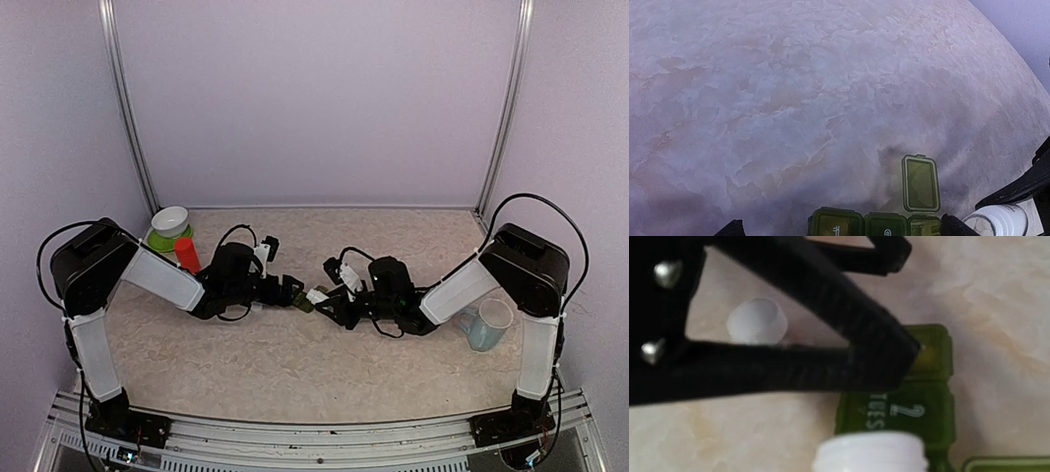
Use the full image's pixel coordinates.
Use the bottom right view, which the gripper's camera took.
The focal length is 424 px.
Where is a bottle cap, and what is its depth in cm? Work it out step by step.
Position in the image: (756, 321)
Edges: (726, 321), (787, 321)
Size in the image = 787 - 726 = 61 px
Actual size ≈ 3.3 cm
Depth = focal length · actual size / size in the image = 424 · 3.3 / 61 = 22.9 cm
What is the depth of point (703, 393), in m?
0.104
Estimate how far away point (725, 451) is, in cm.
17.8
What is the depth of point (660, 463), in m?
0.179
